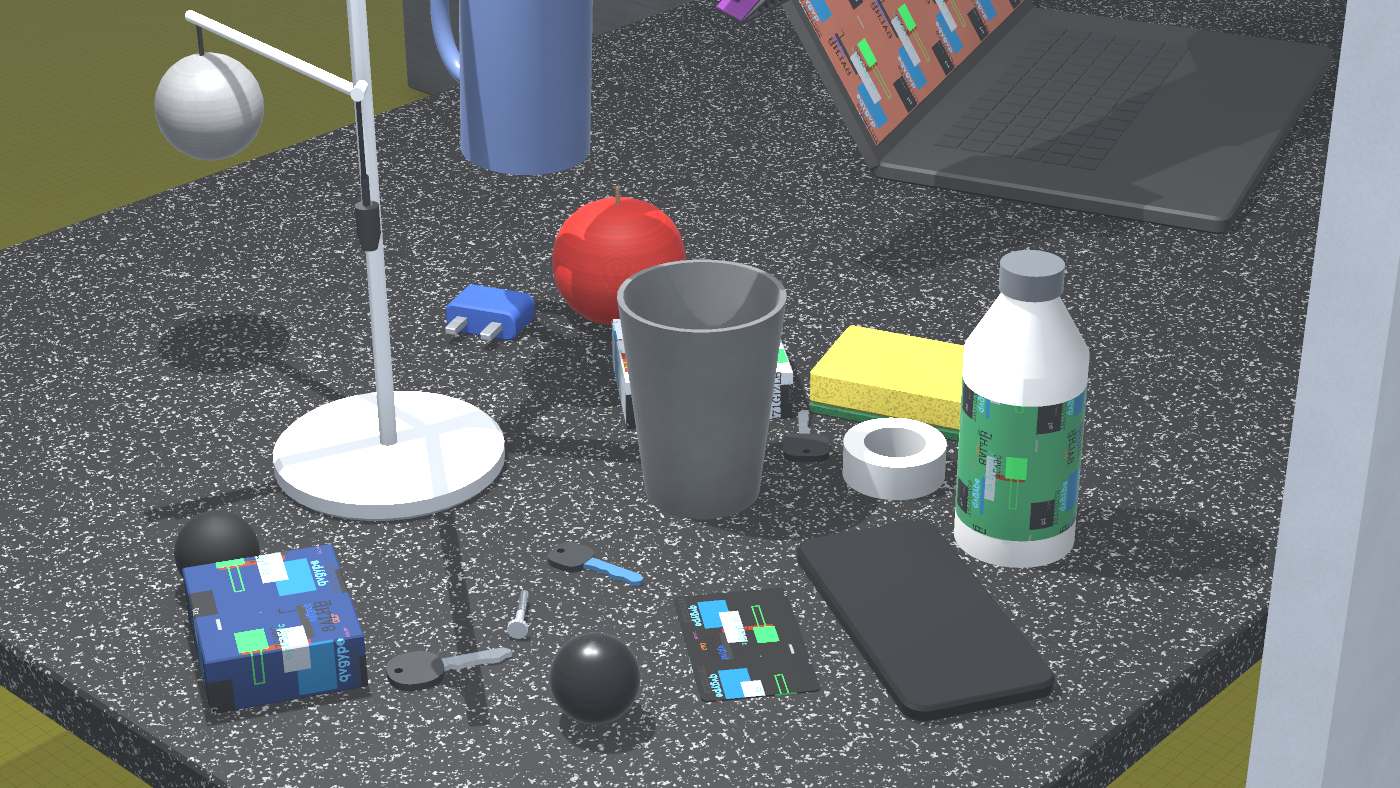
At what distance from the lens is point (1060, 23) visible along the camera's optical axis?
71.48 inches

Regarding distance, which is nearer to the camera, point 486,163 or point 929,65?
point 486,163

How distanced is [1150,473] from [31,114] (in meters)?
2.60

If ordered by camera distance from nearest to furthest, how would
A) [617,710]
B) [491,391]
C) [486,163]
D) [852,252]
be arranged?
[617,710]
[486,163]
[491,391]
[852,252]

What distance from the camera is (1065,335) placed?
43.39 inches

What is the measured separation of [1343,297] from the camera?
530 mm

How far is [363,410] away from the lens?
1.26 m

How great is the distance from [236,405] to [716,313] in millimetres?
282

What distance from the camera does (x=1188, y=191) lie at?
1524 millimetres

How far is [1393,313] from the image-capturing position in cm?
52.4

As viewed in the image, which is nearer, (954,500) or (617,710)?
(617,710)

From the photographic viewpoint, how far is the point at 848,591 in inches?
43.72

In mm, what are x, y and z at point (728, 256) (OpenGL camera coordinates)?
(18, 85, -1466)

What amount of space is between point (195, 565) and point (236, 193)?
0.51 m

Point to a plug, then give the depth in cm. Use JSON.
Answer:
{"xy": [367, 219], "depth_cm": 100.9}

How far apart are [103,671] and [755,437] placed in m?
0.33

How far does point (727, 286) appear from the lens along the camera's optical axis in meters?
1.20

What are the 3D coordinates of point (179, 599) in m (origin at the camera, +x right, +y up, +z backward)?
(-0.247, -0.097, -1.122)
